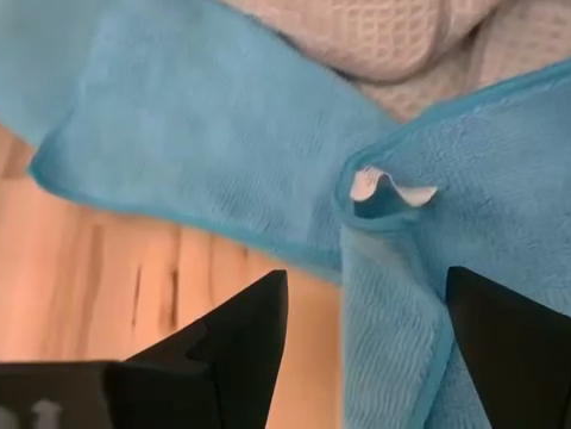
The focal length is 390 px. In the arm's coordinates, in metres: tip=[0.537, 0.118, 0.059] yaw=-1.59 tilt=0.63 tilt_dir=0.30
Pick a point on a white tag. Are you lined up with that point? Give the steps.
White tag: at (366, 185)
Spot straight below the gripper: (370, 288)
Offset right in the image ≈ -0.001 m
Offset up in the image ≈ 0.034 m
Image right, in the arm's axes = (cos(yaw), sin(yaw)) = (cos(-1.59), sin(-1.59)) = (-0.019, -1.000)
Image up, in the arm's axes = (-sin(yaw), cos(yaw)) = (1.000, -0.019)
Move = offset right × image right + offset up × image up = -0.001 × (-0.019, -1.000) + 0.034 × (1.000, -0.019) = (0.034, 0.000) m
Goal = tip + move = (0.537, 0.118) + (0.034, 0.000) = (0.571, 0.118) m
Length of the move = √(0.034² + 0.000²) = 0.034 m
Lined up (within 0.02 m)? 0.034 ≥ 0.02, so no
